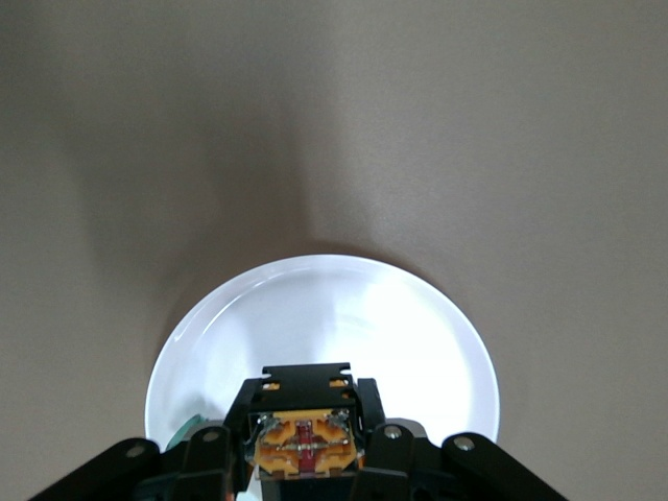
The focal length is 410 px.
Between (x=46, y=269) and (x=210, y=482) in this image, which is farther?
(x=46, y=269)

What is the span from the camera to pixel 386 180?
8.07 inches

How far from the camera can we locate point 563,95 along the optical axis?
201 millimetres

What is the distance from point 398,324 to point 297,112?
0.119 metres

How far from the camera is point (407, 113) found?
19.9 cm

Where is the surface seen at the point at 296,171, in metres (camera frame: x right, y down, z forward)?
(-0.020, -0.040, 0.202)

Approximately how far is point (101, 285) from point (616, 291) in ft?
0.914

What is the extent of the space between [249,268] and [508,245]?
0.138 metres

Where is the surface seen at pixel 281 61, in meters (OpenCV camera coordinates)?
(-0.026, -0.091, 0.191)

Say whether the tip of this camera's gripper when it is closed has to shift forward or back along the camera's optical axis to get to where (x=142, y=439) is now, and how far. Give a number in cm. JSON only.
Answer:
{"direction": "back", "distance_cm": 5.3}

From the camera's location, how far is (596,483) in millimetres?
248

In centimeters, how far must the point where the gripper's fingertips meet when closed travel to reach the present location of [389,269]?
7.5

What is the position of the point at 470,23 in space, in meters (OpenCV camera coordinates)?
(0.064, -0.110, 0.192)

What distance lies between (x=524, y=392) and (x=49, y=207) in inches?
10.83

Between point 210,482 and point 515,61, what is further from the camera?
point 515,61

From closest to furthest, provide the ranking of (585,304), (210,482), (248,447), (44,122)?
(210,482), (248,447), (44,122), (585,304)

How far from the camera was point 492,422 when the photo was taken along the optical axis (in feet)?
0.708

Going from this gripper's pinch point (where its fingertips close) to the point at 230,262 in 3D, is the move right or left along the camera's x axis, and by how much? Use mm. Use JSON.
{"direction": "left", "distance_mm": 44}

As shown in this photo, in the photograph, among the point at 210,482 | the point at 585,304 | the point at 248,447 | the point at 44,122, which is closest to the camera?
the point at 210,482

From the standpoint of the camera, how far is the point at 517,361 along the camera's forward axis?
0.752 feet

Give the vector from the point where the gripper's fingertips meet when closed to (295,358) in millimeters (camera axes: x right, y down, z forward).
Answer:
(-11, -3, 53)

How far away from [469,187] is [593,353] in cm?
12.3

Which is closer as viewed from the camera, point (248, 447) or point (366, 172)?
point (248, 447)

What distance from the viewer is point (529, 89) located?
0.655 feet

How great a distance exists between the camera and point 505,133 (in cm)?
20.3

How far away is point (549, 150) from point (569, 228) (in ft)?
0.141

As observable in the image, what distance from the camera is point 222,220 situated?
0.205m
